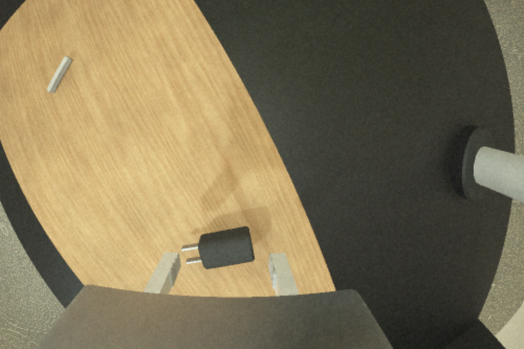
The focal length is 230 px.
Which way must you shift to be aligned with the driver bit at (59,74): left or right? left
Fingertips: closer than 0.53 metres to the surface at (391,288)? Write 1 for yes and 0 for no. 1
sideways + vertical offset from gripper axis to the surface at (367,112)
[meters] right 0.117 and up 0.107
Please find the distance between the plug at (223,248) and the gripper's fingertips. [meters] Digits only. 0.013
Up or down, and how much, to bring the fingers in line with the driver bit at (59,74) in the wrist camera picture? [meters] up 0.147
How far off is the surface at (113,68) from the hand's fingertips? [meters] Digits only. 0.171
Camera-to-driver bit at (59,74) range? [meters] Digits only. 0.138
